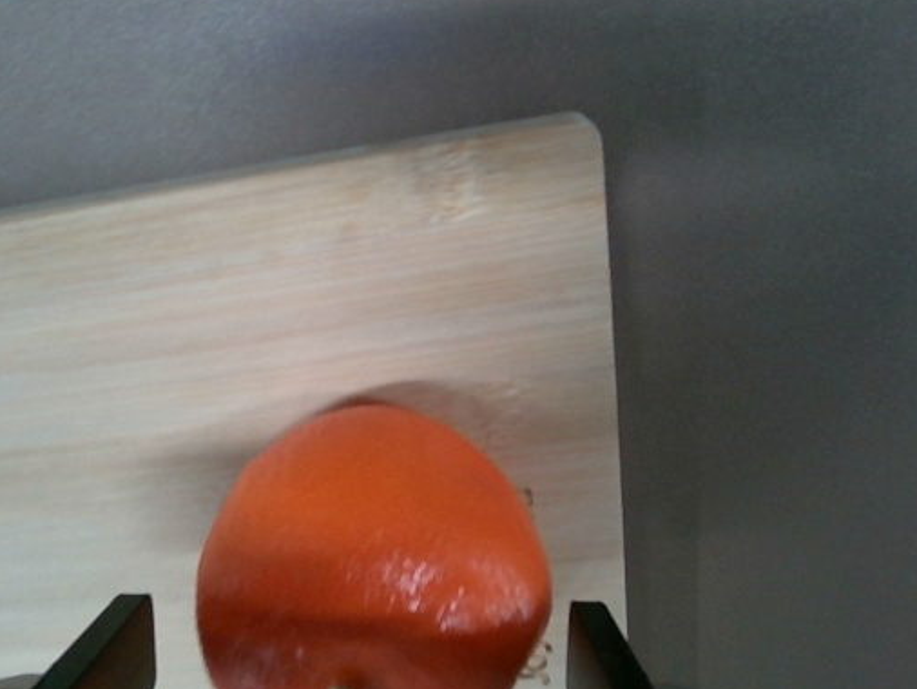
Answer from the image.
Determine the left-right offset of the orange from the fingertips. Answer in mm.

5 millimeters to the right

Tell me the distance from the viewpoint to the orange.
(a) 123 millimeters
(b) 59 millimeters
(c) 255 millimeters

a

